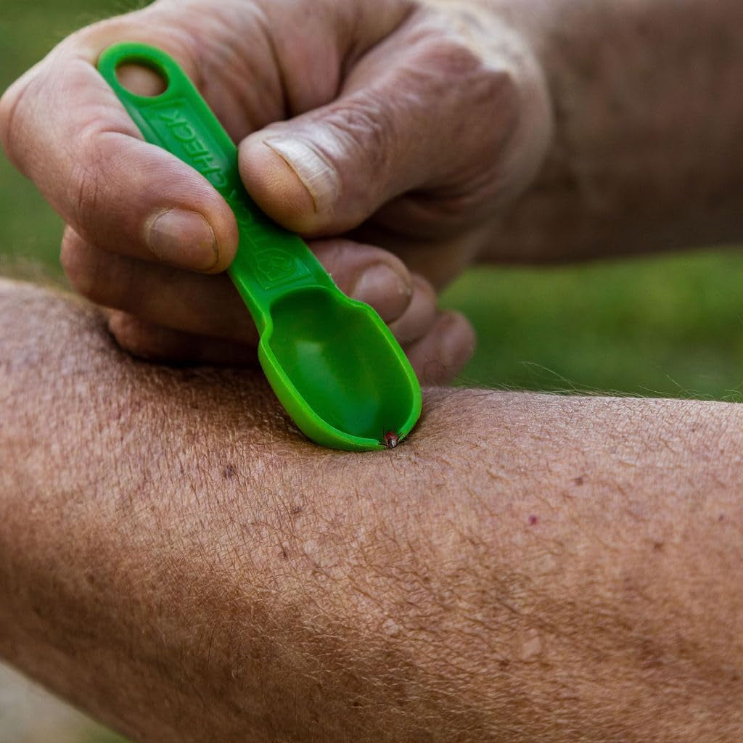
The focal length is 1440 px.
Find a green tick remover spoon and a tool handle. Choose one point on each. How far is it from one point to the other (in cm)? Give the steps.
Green tick remover spoon: pixel (282, 284), depth ≈ 30.5 cm
Tool handle: pixel (218, 165), depth ≈ 31.8 cm
Offset across the image ≈ 3.1 cm
Depth offset = 31.8 - 30.5 = 1.3 cm
Distance = sqrt(offset across the image^2 + depth offset^2) = sqrt(3.1^2 + 1.3^2) = 3.4 cm
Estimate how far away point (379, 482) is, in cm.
27.9
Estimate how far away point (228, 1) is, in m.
0.36
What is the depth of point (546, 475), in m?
0.27
